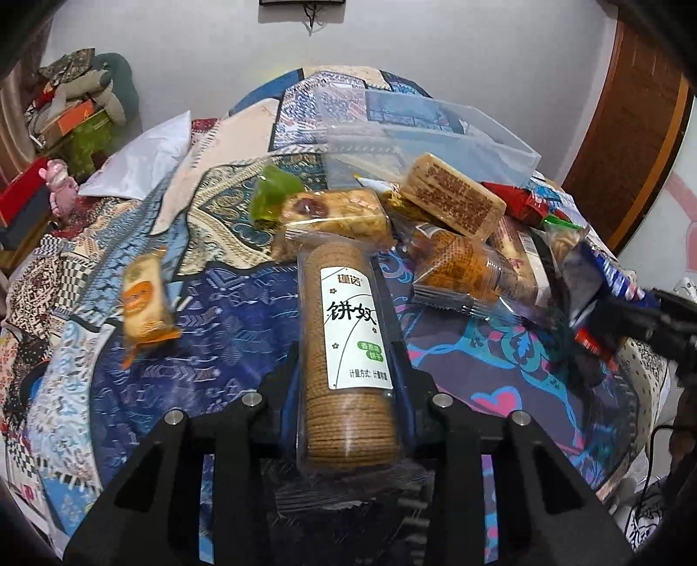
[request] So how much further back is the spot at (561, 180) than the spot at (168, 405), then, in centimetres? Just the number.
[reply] 147.6
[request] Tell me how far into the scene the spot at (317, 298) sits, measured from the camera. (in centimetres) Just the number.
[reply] 11.7
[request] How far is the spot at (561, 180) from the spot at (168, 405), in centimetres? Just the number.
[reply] 255.4
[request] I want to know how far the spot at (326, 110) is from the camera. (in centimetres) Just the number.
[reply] 43.0
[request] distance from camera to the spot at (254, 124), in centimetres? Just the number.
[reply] 36.2
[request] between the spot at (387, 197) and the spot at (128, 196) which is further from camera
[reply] spot at (128, 196)
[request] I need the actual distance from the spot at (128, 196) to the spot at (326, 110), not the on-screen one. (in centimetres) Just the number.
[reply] 56.5
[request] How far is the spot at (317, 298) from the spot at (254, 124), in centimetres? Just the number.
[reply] 38.6
